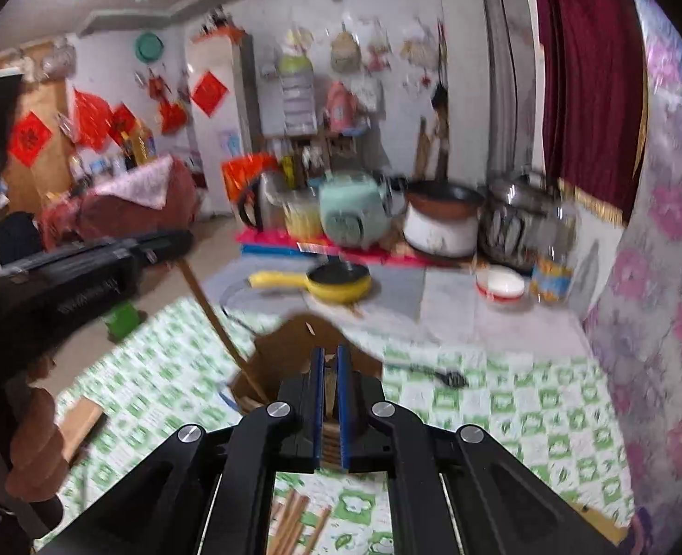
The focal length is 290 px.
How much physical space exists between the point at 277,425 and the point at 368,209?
2.453 feet

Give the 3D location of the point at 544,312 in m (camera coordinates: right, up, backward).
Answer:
(0.477, -0.079, -0.541)

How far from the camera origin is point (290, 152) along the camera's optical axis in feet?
6.687

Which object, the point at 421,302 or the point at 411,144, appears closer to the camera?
the point at 421,302

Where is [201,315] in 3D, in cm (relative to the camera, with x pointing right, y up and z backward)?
(-32.0, -8.7, -59.4)

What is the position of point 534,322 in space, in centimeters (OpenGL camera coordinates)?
(42.7, -9.6, -51.6)

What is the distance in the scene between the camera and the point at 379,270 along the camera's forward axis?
30.26 inches

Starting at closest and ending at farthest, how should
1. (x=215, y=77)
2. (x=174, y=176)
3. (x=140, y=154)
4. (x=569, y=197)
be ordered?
(x=569, y=197)
(x=140, y=154)
(x=174, y=176)
(x=215, y=77)

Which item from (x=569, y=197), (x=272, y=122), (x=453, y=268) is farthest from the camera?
(x=272, y=122)

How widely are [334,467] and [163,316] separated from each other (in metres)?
0.532

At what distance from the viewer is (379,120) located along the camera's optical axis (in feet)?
6.569

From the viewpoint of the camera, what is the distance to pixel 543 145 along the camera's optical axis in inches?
26.75

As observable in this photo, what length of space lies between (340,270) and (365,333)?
203mm

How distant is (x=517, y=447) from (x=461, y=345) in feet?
0.736

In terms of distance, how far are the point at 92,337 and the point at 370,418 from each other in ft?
6.263

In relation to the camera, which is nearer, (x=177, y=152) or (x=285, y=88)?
(x=285, y=88)

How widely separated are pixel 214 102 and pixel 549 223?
8.066 feet

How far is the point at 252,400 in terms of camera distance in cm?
26.3

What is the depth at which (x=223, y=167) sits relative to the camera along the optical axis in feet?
6.110

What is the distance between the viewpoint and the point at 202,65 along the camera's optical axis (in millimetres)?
1695

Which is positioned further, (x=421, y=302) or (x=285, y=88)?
(x=285, y=88)

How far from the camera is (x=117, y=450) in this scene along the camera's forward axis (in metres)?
0.265

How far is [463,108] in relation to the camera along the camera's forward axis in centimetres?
162.1
